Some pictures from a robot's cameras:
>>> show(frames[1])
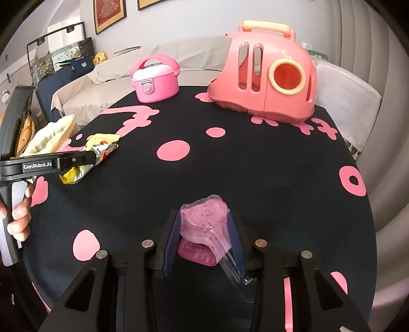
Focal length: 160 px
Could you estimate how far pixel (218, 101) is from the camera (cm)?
26.7 cm
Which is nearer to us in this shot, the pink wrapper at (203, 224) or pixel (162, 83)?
the pink wrapper at (203, 224)
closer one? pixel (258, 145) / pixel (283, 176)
pixel (283, 176)
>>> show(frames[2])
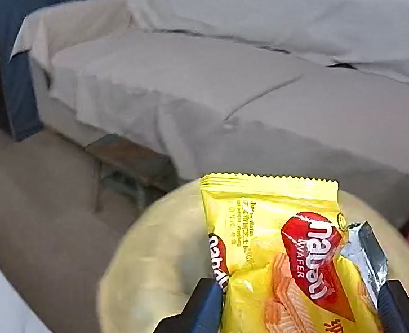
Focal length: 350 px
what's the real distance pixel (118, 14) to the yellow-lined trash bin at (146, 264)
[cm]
166.1 cm
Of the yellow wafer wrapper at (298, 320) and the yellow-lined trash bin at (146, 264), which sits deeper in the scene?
the yellow-lined trash bin
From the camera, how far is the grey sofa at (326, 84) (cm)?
96.5 cm
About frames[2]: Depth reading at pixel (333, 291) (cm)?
10.9 cm
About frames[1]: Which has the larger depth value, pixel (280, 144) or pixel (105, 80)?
pixel (105, 80)
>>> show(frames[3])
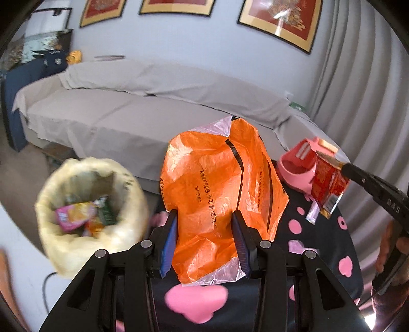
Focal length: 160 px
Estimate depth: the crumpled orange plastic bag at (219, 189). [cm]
12.0 cm
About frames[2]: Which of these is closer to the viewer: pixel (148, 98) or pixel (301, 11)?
pixel (148, 98)
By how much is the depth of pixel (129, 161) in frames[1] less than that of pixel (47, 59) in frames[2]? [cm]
117.5 cm
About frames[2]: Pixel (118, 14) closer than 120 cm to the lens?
no
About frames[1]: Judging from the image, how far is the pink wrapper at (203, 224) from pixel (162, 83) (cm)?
31.2 cm
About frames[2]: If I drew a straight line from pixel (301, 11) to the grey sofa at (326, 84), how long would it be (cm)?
41.8 cm
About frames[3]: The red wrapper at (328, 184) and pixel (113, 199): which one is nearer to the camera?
the red wrapper at (328, 184)
